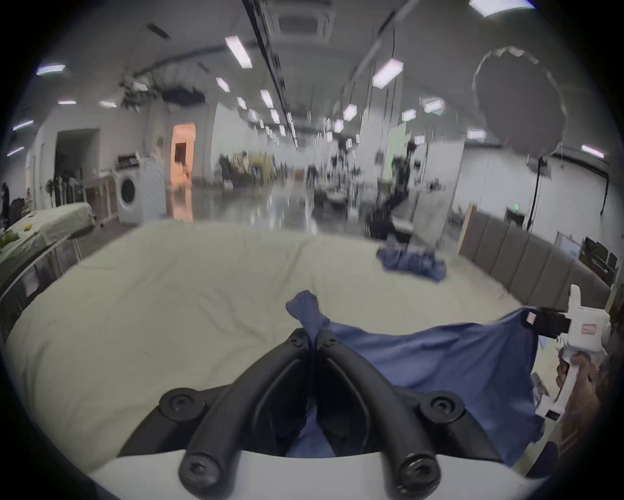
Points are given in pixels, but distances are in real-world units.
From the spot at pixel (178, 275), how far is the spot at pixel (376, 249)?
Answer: Approximately 33.6 in.
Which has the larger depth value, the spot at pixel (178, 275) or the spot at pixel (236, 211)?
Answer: Looks like the spot at pixel (236, 211).
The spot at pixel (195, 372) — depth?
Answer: It's 8.3 in away.
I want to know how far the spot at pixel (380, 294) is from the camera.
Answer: It's 20.4 in away.
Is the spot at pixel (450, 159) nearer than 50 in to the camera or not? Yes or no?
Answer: No.
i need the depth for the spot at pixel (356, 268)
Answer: Close to 25.9 in.
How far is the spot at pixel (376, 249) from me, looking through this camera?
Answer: Maybe 35.6 in.
